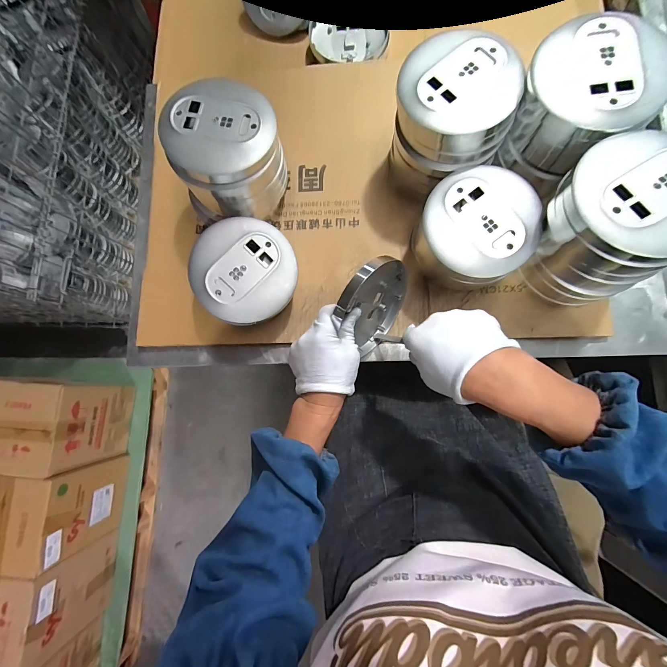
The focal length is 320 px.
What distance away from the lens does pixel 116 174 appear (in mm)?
1027

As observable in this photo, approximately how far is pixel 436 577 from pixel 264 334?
335mm

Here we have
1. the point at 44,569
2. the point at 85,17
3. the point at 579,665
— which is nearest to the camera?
the point at 579,665

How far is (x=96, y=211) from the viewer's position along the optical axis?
3.190 feet

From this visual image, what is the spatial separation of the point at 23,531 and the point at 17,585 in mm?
112

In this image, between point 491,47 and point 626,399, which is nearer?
point 626,399

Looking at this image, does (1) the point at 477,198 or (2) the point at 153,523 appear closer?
(1) the point at 477,198

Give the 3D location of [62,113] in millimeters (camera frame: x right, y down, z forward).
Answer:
(-743, -605, 865)

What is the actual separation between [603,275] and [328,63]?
0.52 m

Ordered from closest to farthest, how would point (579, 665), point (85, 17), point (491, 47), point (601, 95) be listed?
point (579, 665) < point (601, 95) < point (491, 47) < point (85, 17)

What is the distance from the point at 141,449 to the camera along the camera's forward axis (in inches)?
40.34

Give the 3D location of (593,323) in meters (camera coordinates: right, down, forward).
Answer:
(0.343, -0.013, 0.415)

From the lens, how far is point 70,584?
802mm

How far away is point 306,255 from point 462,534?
396 millimetres

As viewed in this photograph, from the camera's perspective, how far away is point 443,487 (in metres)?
0.40

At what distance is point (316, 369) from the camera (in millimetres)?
341

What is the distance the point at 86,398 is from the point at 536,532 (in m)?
1.04

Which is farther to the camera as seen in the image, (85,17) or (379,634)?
(85,17)

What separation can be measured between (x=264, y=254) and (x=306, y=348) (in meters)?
0.14

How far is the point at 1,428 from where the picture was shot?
0.77 m

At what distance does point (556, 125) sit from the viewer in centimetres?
34.0

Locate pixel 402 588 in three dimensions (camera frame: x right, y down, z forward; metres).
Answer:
(0.051, 0.189, 0.234)

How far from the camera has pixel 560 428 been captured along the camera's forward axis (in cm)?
23.3
